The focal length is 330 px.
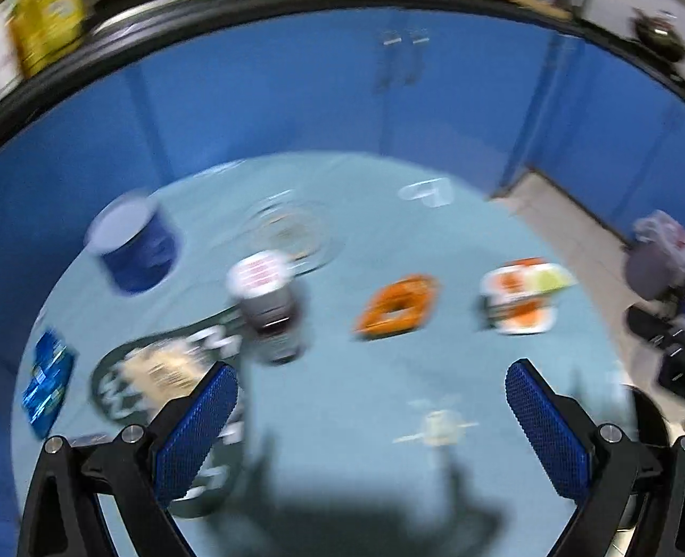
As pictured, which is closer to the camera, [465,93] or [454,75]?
[454,75]

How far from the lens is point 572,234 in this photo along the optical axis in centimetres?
112.6

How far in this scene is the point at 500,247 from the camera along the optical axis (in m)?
0.275

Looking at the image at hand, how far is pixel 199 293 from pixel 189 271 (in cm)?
2.7

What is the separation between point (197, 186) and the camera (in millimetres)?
329

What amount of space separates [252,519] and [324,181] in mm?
302

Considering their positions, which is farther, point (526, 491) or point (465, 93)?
point (465, 93)

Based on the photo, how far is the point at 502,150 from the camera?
0.943m

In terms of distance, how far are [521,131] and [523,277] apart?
3.418 feet

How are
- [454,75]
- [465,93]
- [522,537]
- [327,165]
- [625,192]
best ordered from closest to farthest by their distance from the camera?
[522,537] → [327,165] → [454,75] → [465,93] → [625,192]

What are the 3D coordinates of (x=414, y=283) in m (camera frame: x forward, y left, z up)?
(0.232, -0.052, -0.003)

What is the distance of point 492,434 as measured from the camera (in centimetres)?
17.9

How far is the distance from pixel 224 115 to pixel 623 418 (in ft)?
1.641

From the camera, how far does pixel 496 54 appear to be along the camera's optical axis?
55.9cm

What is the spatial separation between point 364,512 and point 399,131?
584 mm

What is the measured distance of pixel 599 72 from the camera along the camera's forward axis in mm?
790

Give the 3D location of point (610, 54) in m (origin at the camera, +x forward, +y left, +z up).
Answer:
(0.700, -0.993, 0.867)

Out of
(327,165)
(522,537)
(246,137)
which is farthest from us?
(246,137)

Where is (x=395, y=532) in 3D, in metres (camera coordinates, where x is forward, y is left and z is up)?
(0.147, -0.027, -0.147)

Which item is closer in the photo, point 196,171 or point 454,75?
point 196,171

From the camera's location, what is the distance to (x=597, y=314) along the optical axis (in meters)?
0.229

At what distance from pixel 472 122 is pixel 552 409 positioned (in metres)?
0.801

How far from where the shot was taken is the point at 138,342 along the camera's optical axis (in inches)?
8.60
